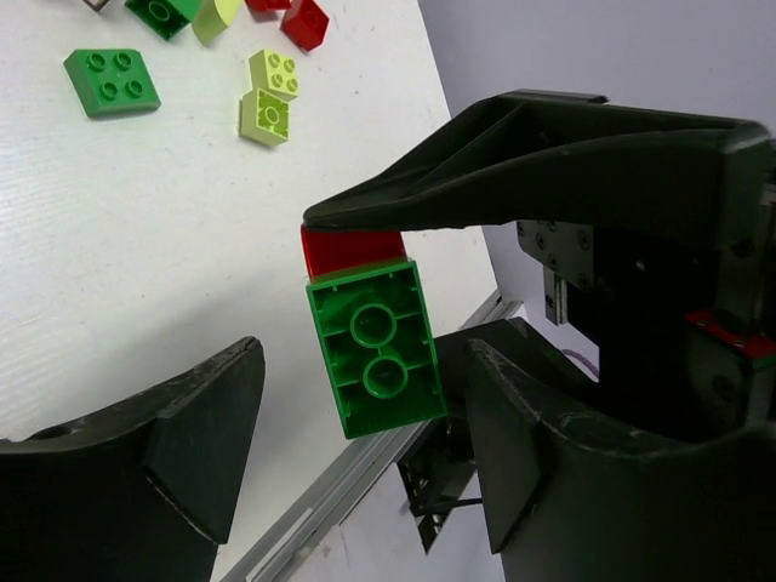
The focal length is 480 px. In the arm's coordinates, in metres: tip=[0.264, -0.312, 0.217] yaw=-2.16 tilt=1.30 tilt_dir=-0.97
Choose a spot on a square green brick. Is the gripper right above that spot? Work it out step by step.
Square green brick: pixel (273, 69)
Where the gripper would land: (361, 349)
Error right in the picture ≈ 0.092 m, ignoring height (the point only appears left of the landing spot because of the viewpoint)
Error up in the picture ≈ 0.240 m
Picture right, in the arm's axes = (cos(yaw), sin(yaw)) = (cos(-2.16), sin(-2.16)) = (-0.556, -0.831)
Picture up, in the arm's axes = (-sin(yaw), cos(yaw)) = (0.831, -0.556)
Move = error right × picture right + error up × picture up = 0.092 × (-0.556, -0.831) + 0.240 × (0.831, -0.556) = (0.148, -0.210) m
Goal = tip + move = (0.264, -0.312) + (0.148, -0.210) = (0.412, -0.522) m
Distance to move = √(0.148² + (-0.210)²) = 0.257 m
Lined up (within 0.02 m)? 0.257 ≥ 0.02, so no
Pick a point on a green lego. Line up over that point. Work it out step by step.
Green lego: pixel (112, 79)
Where the gripper would land: (361, 349)
Error right in the picture ≈ -0.019 m
Error up in the picture ≈ 0.167 m
Picture right, in the arm's axes = (cos(yaw), sin(yaw)) = (cos(-2.16), sin(-2.16)) = (-0.556, -0.831)
Picture up, in the arm's axes = (-sin(yaw), cos(yaw)) = (0.831, -0.556)
Move = error right × picture right + error up × picture up = -0.019 × (-0.556, -0.831) + 0.167 × (0.831, -0.556) = (0.149, -0.077) m
Goal = tip + move = (0.264, -0.312) + (0.149, -0.077) = (0.413, -0.389) m
Distance to move = √(0.149² + (-0.077)²) = 0.168 m
Lined up to begin with (within 0.02 m)? 0.168 ≥ 0.02, so no
